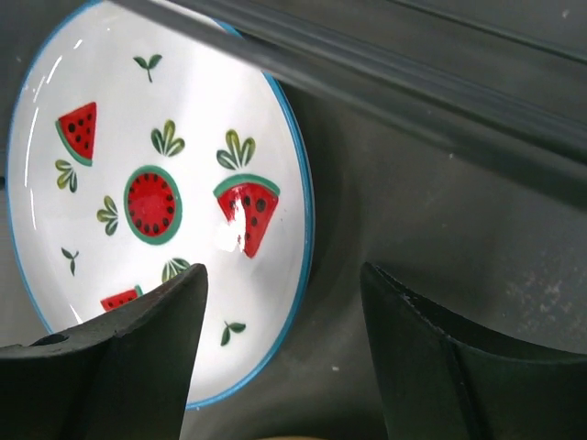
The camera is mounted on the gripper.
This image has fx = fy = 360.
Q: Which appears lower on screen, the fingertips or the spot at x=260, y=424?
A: In the image, the spot at x=260, y=424 appears lower than the fingertips.
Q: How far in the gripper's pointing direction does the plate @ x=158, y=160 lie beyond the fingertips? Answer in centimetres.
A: About 6.5 centimetres.
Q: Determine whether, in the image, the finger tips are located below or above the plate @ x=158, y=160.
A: The finger tips appear below the plate @ x=158, y=160 in the image.
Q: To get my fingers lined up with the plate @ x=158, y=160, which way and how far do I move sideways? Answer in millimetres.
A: I'd say 67 millimetres to the left.
